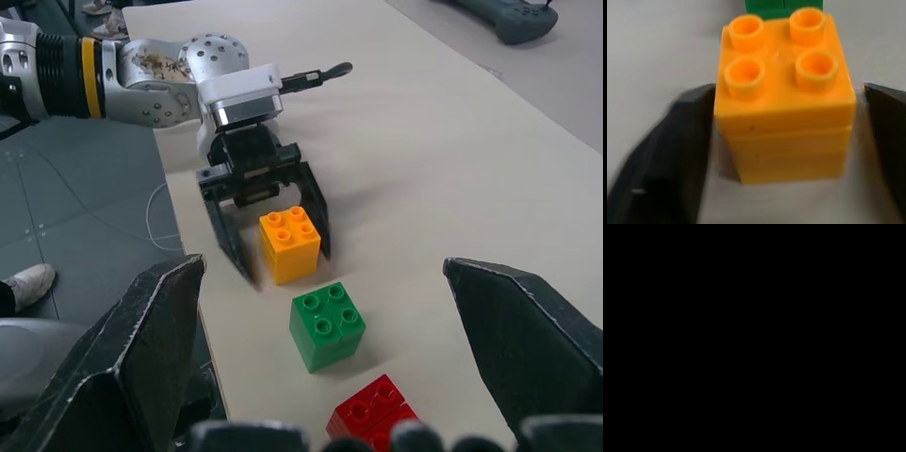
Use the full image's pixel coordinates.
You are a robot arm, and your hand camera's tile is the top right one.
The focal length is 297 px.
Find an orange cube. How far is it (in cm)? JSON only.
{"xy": [786, 93], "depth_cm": 6.8}
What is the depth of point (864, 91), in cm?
10.7
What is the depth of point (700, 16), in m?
0.14
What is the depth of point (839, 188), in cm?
8.6
